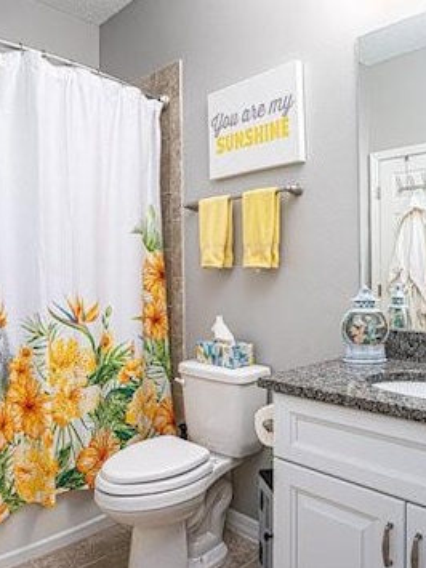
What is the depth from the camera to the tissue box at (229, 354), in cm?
194.0
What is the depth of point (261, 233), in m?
1.87
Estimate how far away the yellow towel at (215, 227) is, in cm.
204.1
